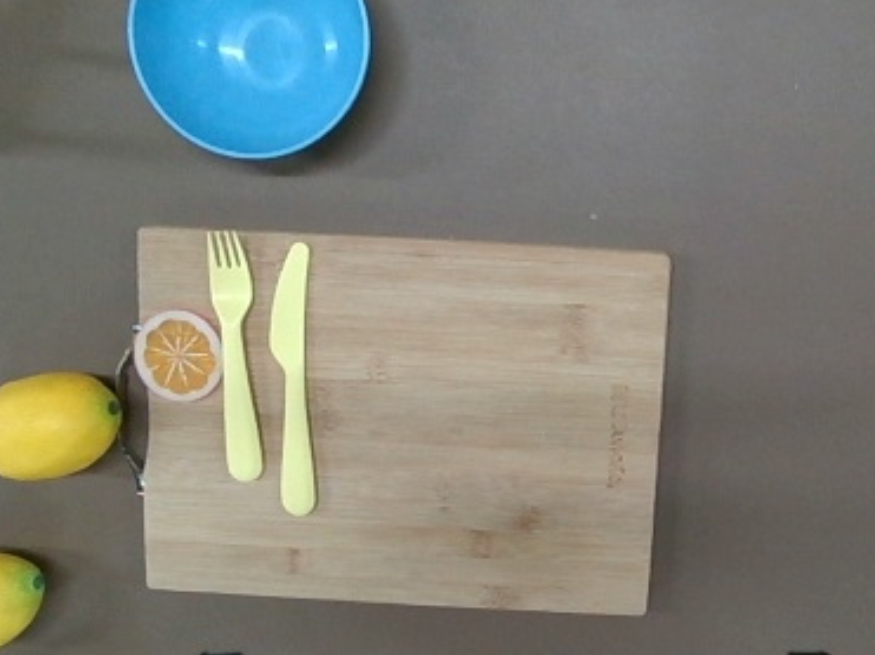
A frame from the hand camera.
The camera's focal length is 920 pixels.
Operator: Is the 30 millimeters opening of the gripper too small for the orange at [178, 352]?
1. Yes
2. No
Robot: 1.
Operator: Which way must the orange at [178, 352] move to be centred horizontally in the photo, right or left?
1. left
2. right
Robot: 2.
